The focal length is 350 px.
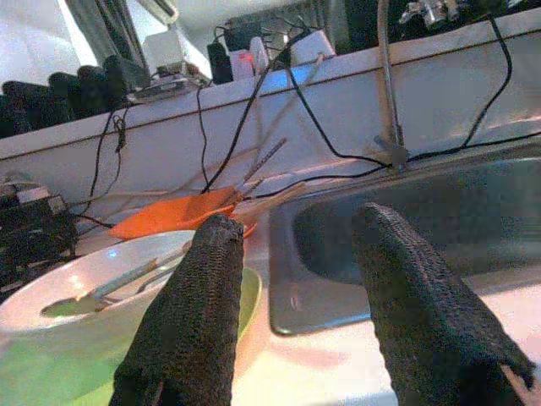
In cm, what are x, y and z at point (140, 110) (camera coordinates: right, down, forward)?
(-24.6, -17.3, 63.0)

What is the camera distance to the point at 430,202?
613mm

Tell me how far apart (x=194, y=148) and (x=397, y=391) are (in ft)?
2.044

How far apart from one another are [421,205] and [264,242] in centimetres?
32.3

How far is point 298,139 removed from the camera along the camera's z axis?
0.665 meters

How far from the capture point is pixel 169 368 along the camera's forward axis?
0.184 ft

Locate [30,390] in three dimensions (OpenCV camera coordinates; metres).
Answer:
(-0.174, 0.134, 0.244)

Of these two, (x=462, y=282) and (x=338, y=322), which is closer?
(x=462, y=282)

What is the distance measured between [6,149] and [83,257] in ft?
1.653

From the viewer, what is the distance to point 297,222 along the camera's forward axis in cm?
54.3

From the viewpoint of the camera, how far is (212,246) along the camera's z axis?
3.21 inches

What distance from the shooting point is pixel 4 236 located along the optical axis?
57.1 cm

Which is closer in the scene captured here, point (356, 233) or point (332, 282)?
point (356, 233)

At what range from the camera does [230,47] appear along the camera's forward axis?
0.678 metres

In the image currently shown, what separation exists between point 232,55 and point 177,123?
180 mm

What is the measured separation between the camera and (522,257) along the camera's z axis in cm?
58.7

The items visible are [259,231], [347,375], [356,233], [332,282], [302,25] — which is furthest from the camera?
[302,25]

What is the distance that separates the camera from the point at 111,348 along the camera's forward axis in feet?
0.732

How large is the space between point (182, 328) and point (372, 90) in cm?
66.0

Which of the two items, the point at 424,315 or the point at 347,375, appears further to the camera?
the point at 347,375

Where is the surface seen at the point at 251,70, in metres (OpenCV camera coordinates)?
(-0.043, -0.262, 0.669)

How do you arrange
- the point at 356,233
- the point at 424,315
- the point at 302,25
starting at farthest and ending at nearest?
the point at 302,25
the point at 356,233
the point at 424,315

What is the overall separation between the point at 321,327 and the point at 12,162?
0.718 metres
